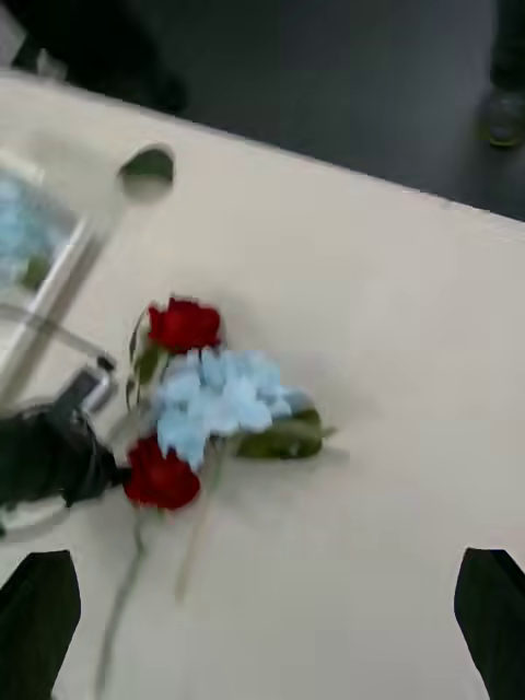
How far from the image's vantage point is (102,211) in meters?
0.649

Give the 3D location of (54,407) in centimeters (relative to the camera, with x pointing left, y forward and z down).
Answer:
(19.4, 40.9, 5.4)

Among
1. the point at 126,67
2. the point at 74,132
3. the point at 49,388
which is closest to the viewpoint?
the point at 49,388

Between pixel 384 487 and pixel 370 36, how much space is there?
4.868ft

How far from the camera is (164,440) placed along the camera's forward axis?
1.345 feet

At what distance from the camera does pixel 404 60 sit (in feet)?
4.241

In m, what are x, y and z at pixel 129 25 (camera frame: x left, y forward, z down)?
(0.406, 1.358, -1.041)

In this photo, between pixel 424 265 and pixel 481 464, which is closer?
pixel 481 464

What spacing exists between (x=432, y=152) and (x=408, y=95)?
21.3 cm

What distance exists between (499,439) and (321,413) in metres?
0.173

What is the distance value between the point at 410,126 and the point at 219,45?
821 mm

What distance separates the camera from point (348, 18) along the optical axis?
4.584ft

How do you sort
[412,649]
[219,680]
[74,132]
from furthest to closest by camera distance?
1. [74,132]
2. [219,680]
3. [412,649]

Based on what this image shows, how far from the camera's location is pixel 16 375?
64.0 cm

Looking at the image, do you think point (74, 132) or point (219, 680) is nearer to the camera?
point (219, 680)

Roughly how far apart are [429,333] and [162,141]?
0.474m

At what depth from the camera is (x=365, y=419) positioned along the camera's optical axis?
17.78 inches

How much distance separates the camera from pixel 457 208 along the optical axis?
462 millimetres

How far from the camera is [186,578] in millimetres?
484

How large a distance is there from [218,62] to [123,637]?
5.715ft

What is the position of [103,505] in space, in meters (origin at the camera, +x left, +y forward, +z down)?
(0.194, 0.541, 0.195)

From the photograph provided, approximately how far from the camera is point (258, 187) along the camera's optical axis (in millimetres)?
559

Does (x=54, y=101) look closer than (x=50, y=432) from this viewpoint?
No
